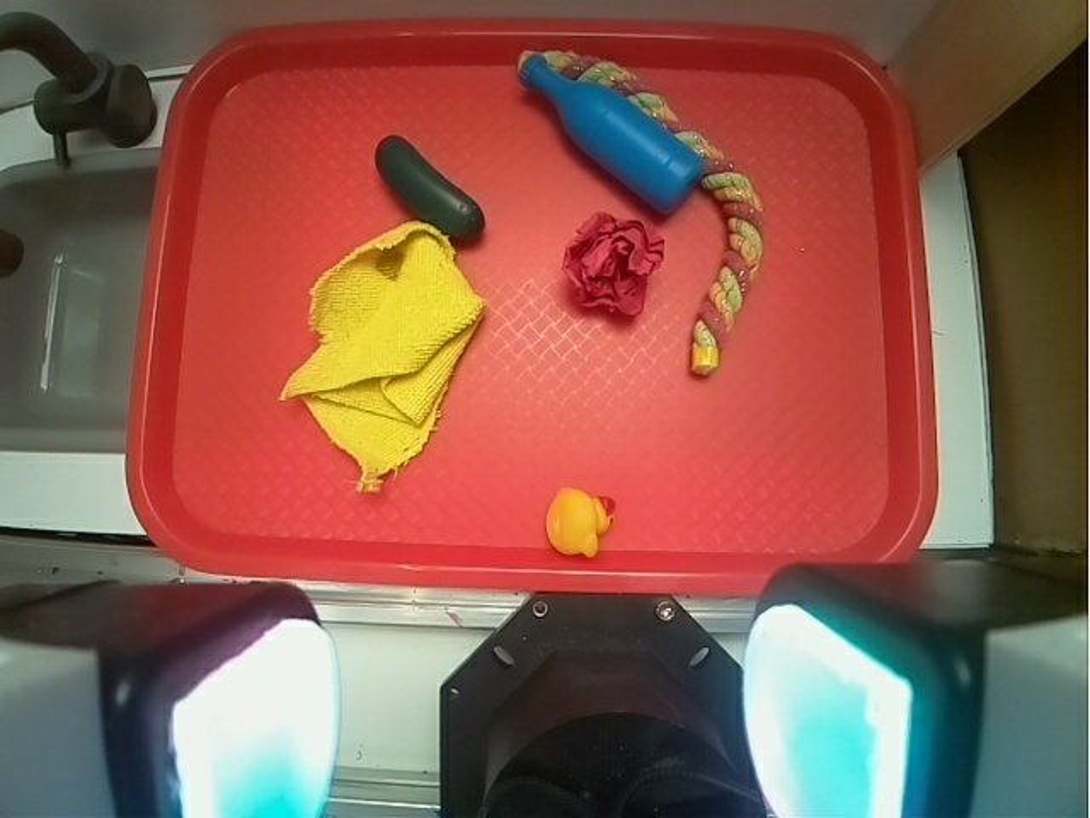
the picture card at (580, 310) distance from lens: no picture card in this image
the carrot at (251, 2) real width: no carrot in view
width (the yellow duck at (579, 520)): 0.029 m
